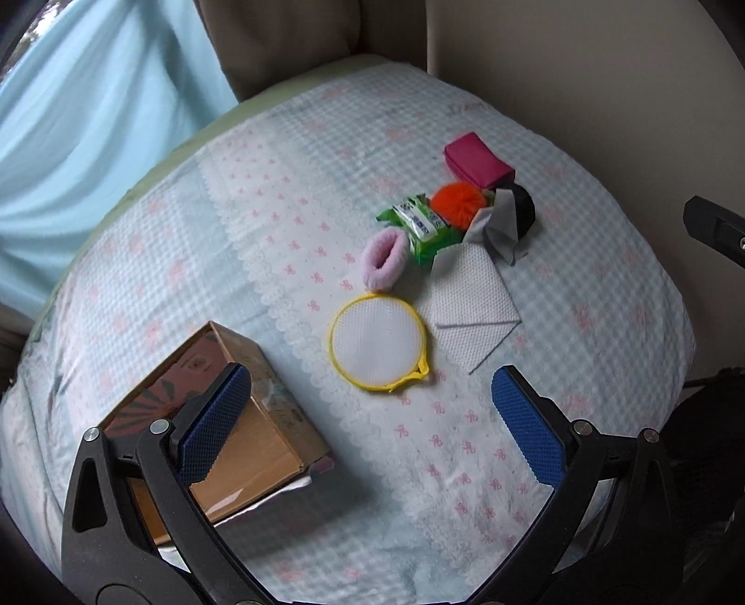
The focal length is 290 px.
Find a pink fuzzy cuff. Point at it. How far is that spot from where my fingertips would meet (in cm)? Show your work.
Where the fingertips would meet: at (372, 359), depth ≈ 13.1 cm
Pink fuzzy cuff: at (384, 259), depth ≈ 32.4 cm
Ahead = object depth - fingertip depth = 32.4 - 13.1 = 19.3 cm
Right of the fingertips ≈ 1.3 cm
Down from the fingertips ≈ -6.3 cm
Straight-line distance = sqrt(ahead^2 + right^2 + down^2) = sqrt(19.3^2 + 1.3^2 + (-6.3)^2) = 20.3 cm
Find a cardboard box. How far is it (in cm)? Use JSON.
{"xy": [273, 446], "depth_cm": 28.2}
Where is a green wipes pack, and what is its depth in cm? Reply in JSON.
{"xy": [428, 230], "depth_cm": 31.9}
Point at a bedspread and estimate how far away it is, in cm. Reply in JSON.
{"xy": [252, 238], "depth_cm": 39.6}
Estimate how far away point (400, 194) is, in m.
0.40
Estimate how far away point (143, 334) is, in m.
0.35
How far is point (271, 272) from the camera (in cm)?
37.4
